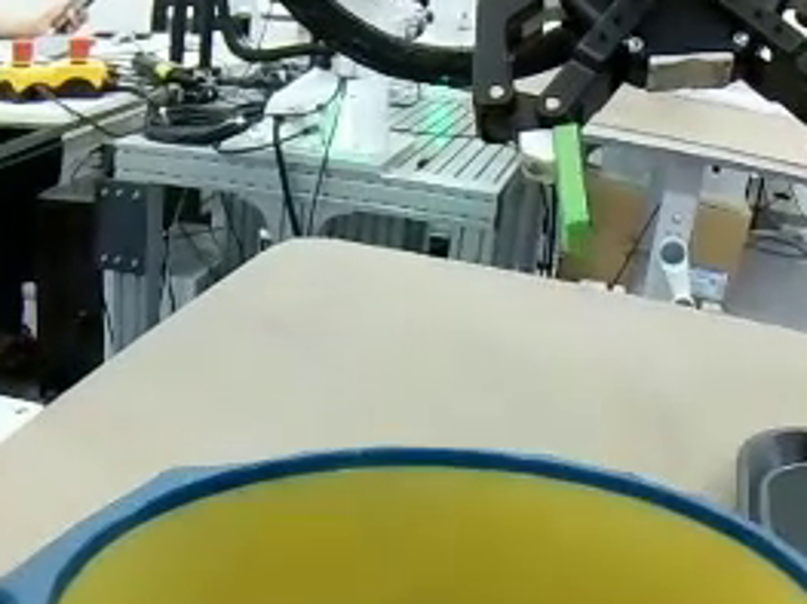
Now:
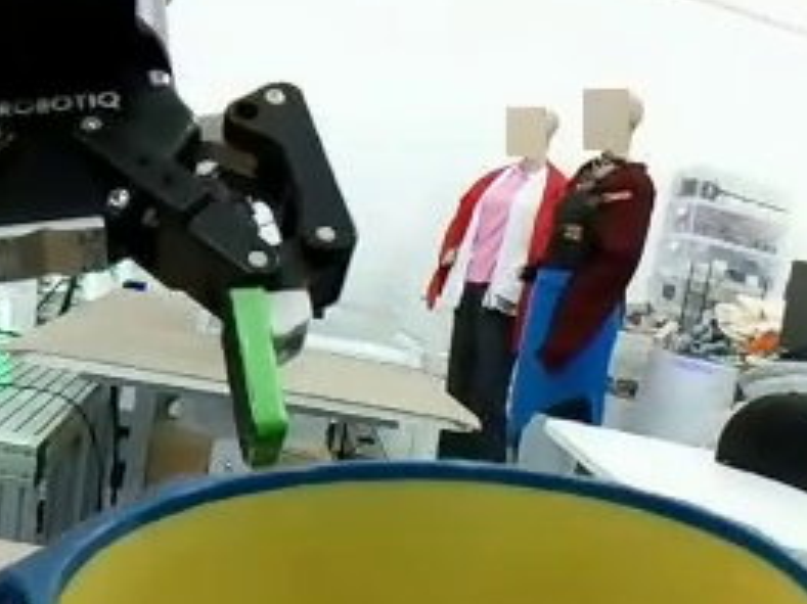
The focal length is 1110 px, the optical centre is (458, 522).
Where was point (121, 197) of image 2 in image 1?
[742, 38]
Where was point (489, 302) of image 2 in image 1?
out of view
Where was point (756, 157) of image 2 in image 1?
out of view
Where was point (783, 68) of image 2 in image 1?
out of view
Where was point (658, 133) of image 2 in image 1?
out of view
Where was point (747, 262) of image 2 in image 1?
out of view
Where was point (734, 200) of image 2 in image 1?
out of view
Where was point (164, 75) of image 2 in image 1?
out of view
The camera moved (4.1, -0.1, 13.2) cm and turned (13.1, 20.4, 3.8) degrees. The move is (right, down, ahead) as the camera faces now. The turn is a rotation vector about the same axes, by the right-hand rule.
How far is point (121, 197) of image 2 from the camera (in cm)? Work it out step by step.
Same point in image 1: (742, 38)
Lens distortion: too large to triangulate
Depth by eye ≈ 25.6 cm
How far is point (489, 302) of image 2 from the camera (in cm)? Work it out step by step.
Same point in image 1: out of view, so can't triangulate
Depth by eye ≈ 397.4 cm
